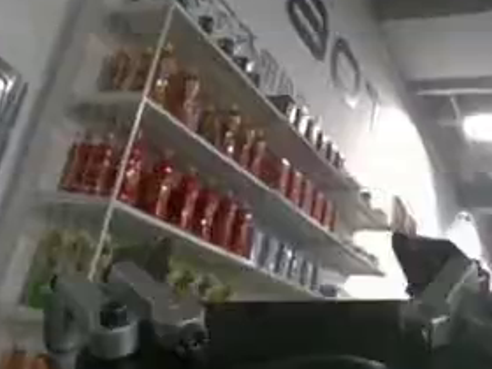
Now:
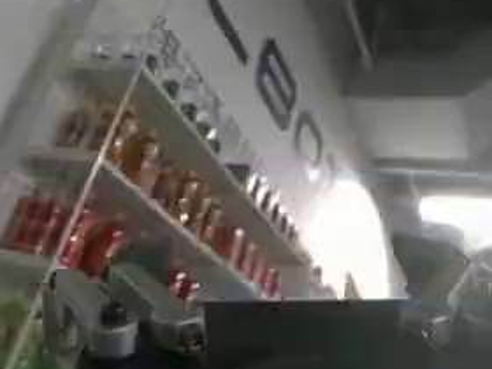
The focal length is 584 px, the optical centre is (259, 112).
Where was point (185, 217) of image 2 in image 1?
[232, 150]
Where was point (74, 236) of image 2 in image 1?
[129, 174]
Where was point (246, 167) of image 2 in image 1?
[287, 98]
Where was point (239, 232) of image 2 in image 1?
[285, 162]
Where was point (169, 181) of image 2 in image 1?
[213, 117]
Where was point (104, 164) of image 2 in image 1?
[149, 104]
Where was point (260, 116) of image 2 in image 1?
[295, 47]
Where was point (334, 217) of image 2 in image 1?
[377, 142]
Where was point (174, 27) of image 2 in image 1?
out of view
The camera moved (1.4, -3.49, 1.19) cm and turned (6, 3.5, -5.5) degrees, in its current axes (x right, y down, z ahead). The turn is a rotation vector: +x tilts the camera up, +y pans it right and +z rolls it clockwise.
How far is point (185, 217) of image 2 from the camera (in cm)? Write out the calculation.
In image 1: (232, 150)
Lens distortion: small
Corrected for the turn = (232, 150) rotated by (-6, -3.5, 5.5) degrees = (189, 208)
Shift in y = 208 - 217 = -9 px, too small to triangulate
Depth by eye ≈ 226.4 cm
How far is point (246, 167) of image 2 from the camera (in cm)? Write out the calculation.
In image 1: (287, 98)
Lens distortion: small
Corrected for the turn = (287, 98) rotated by (-6, -3.5, 5.5) degrees = (250, 160)
Shift in y = 160 - 167 = -7 px, too small to triangulate
Depth by eye ≈ 283.2 cm
